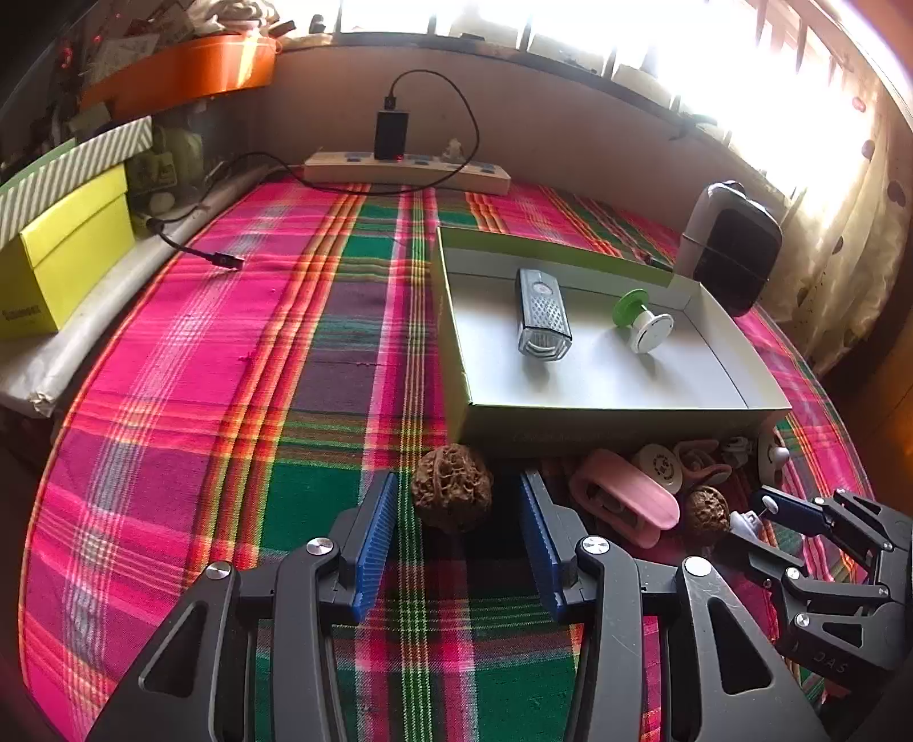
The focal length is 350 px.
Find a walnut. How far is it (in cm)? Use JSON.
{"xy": [451, 480], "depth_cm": 10.8}
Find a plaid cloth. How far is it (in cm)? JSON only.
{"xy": [245, 403], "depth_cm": 13.9}
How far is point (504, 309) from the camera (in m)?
0.212
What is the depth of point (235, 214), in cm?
26.6
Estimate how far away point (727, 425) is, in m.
0.150
